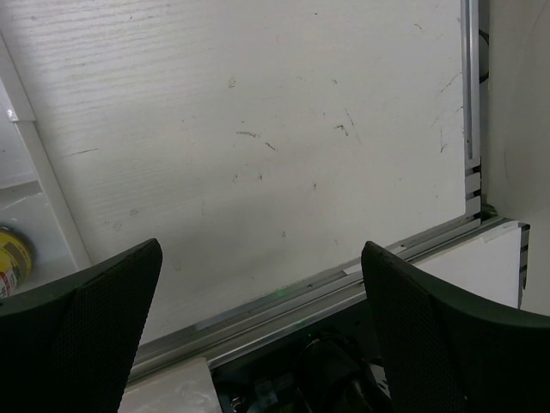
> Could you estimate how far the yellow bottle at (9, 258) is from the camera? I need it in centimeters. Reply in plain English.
From the viewpoint of this photo, the yellow bottle at (9, 258) is 18.8 centimeters away.
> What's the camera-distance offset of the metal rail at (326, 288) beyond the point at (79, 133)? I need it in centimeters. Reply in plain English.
The range offset of the metal rail at (326, 288) beyond the point at (79, 133) is 11.7 centimeters.
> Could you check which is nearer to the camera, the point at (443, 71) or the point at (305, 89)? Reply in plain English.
From the camera's viewpoint, the closer of the point at (443, 71) and the point at (305, 89) is the point at (305, 89).
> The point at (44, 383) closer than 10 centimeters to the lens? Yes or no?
yes
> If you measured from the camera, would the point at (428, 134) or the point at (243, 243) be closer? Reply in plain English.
Between the point at (243, 243) and the point at (428, 134), the nearer to the camera turns out to be the point at (243, 243).
